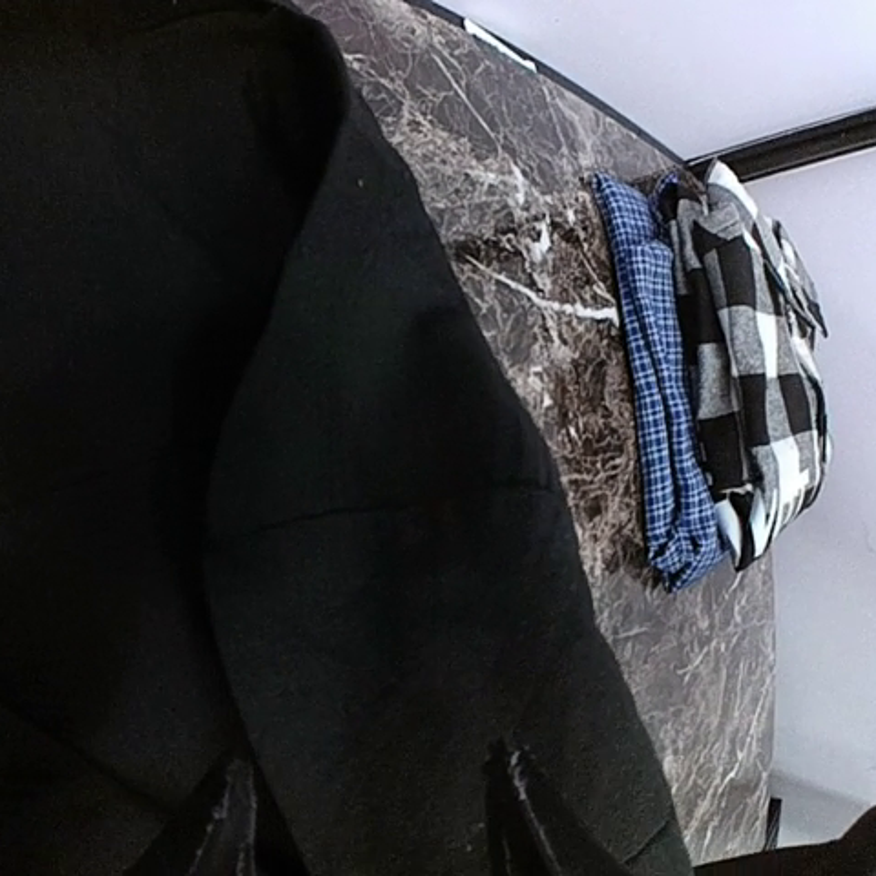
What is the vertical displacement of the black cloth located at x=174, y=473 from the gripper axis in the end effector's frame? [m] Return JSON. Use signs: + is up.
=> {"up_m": 0.032}
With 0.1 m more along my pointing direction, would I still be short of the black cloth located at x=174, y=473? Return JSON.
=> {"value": false}
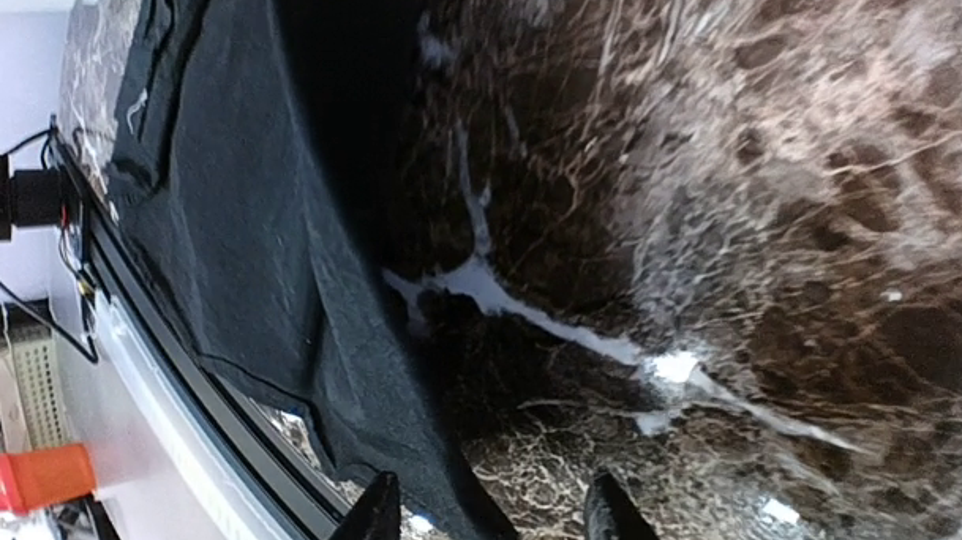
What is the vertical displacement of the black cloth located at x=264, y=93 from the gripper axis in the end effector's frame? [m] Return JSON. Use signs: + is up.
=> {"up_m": 0.050}
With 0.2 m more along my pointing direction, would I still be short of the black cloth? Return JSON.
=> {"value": false}
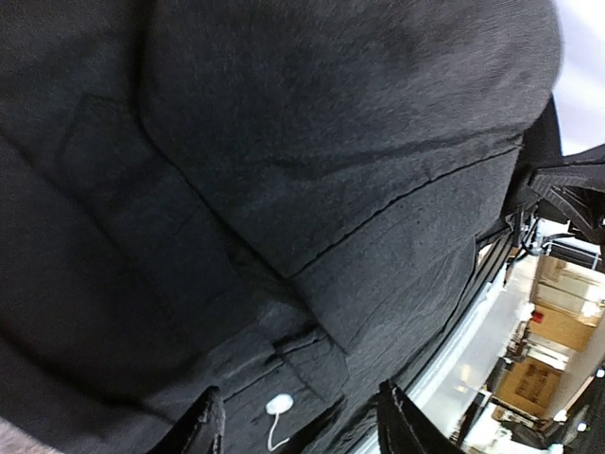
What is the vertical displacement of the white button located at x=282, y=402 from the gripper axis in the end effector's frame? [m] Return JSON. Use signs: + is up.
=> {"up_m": -0.037}
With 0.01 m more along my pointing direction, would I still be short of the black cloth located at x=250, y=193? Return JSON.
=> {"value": true}
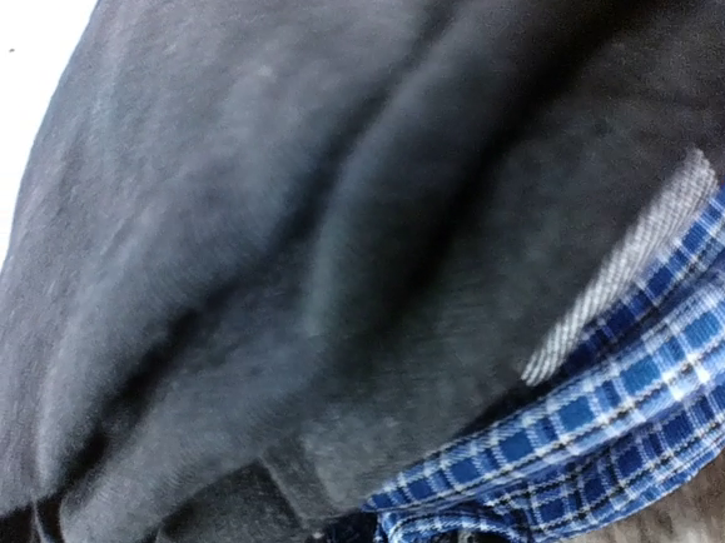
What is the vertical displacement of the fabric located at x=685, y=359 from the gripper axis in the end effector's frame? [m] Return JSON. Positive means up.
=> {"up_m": 0.054}
